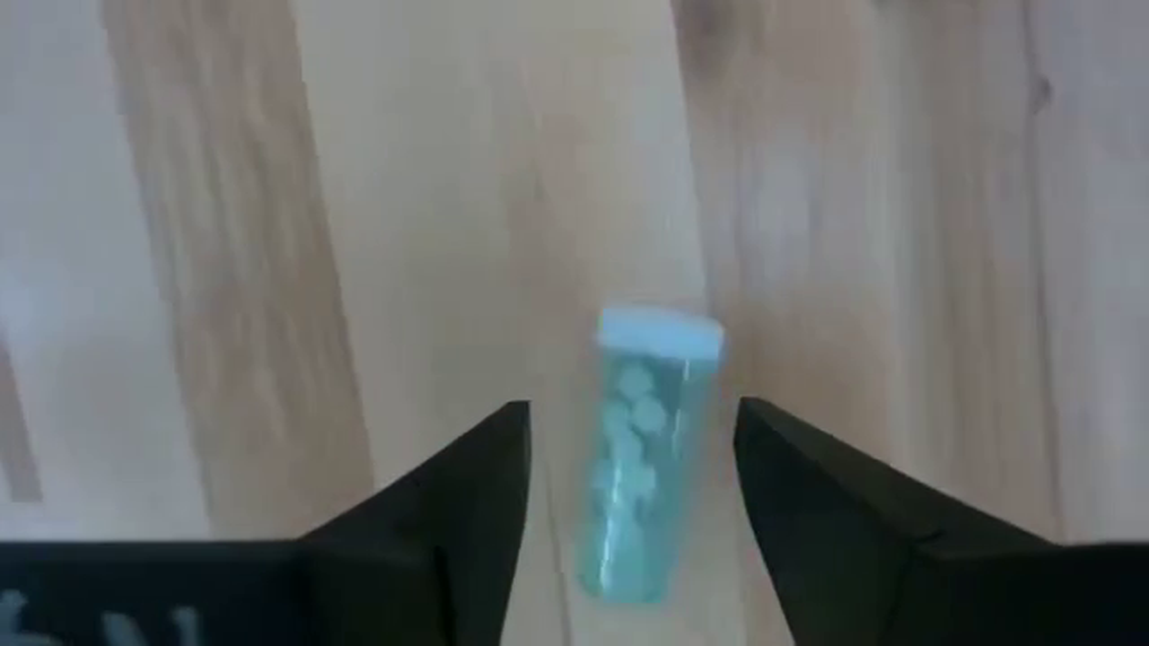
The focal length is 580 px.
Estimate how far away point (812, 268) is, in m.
0.131
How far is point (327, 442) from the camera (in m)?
0.143
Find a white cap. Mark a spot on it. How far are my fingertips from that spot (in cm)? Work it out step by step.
Where the fingertips would meet: at (639, 424), depth ≈ 10.9 cm
White cap: at (643, 331), depth ≈ 12.8 cm
Forward = object depth - fingertip depth = 12.8 - 10.9 = 1.9 cm
Right of the fingertips ≈ 0.3 cm
Down from the fingertips ≈ -1.7 cm
Straight-line distance = √(forward² + right² + down²) = √(1.9² + 0.3² + (-1.7)²) = 2.6 cm
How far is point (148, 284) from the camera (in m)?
0.142
